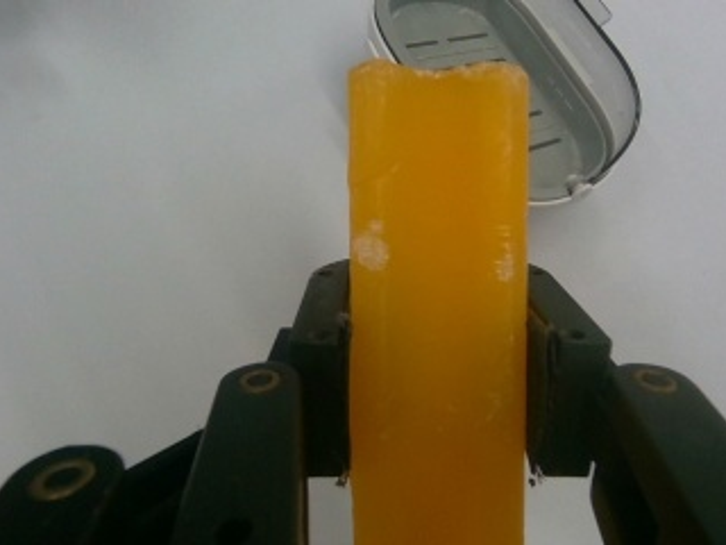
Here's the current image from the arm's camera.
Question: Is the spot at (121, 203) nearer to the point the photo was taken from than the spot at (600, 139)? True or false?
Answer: False

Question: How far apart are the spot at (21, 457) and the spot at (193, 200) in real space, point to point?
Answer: ~13.2 cm

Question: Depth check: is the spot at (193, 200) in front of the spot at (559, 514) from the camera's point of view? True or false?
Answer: False

